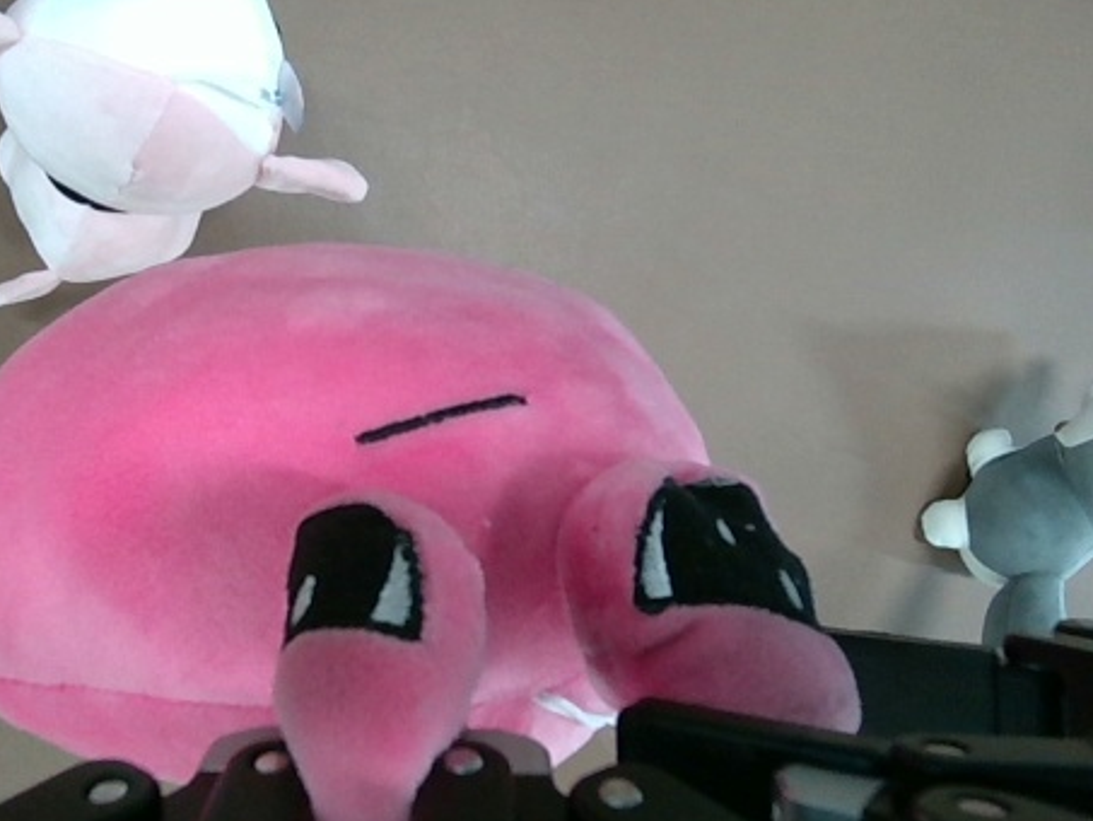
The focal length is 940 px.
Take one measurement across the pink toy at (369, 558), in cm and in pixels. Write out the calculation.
Actual span ≈ 14.0 cm
Opposite edges: (14, 722), (685, 414)
Span in pixels = sqrt((685 - 14)^2 + (722 - 414)^2) = 738 px
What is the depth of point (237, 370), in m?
0.170
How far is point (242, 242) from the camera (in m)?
0.496
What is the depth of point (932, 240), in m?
0.693
